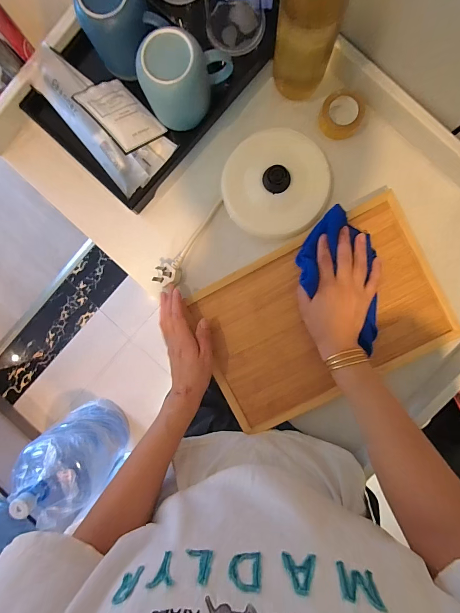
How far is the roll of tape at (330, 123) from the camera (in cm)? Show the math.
Edges: (341, 90), (341, 140)
Real size ≈ 6.7 cm
Size in pixels = 140 − 90 = 50 px
Focal length ≈ 300 px
Depth = focal length × real size / size in pixels = 300 × 6.7 / 50 = 40.2 cm
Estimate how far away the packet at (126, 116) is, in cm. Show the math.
Edges: (92, 85), (148, 143)
Real size ≈ 10.9 cm
Size in pixels = √((148 − 92)² + (143 − 85)²) = 81 px
Depth = focal length × real size / size in pixels = 300 × 10.9 / 81 = 40.4 cm
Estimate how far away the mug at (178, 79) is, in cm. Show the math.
Edges: (214, 49), (165, 127)
Real size ≈ 11.4 cm
Size in pixels = √((214 − 165)² + (127 − 49)²) = 92 px
Depth = focal length × real size / size in pixels = 300 × 11.4 / 92 = 37.2 cm
